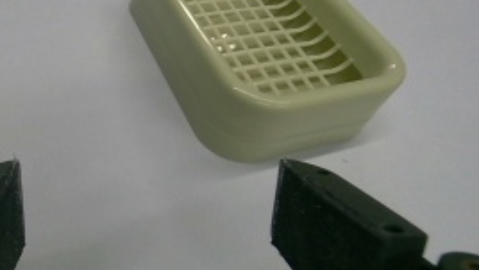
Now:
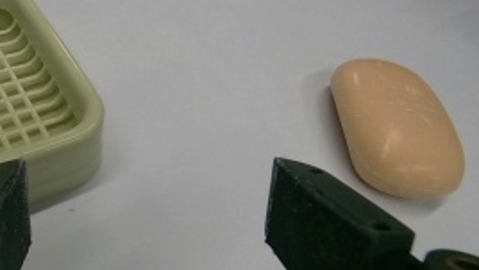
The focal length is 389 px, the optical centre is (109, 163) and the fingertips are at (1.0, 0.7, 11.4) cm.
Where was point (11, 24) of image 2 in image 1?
out of view
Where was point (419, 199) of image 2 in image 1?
out of view
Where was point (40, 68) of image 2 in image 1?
[307, 21]
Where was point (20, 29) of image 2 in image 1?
out of view
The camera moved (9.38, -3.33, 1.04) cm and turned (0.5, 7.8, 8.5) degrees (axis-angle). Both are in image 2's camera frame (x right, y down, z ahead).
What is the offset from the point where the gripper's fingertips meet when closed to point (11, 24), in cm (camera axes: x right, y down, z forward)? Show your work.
Same point in image 1: out of view, so can't triangulate
Depth by eye ≈ 21.6 cm
Right of the camera = (x − centre x) × depth / focal length = (11 − 109) × 21.6 / 389 = -5.4 cm
Down from the camera = (y − centre y) × depth / focal length = (24 − 163) × 21.6 / 389 = -7.7 cm
Offset = (right, down, depth) − fingertips = (-5.4, -7.7, 21.6) − (1.0, 0.7, 11.4) = (-6.4, -8.4, 10.2) cm
Between the fingers? no
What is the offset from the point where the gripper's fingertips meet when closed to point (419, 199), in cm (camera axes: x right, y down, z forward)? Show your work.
Same point in image 1: out of view, so can't triangulate
Depth by eye ≈ 18.5 cm
Right of the camera ≈ 14.9 cm
Down from the camera ≈ 1.7 cm
Offset = (right, down, depth) − fingertips = (14.9, 1.7, 18.5) − (1.0, 0.7, 11.4) = (13.9, 1.0, 7.1) cm
Between the fingers? no
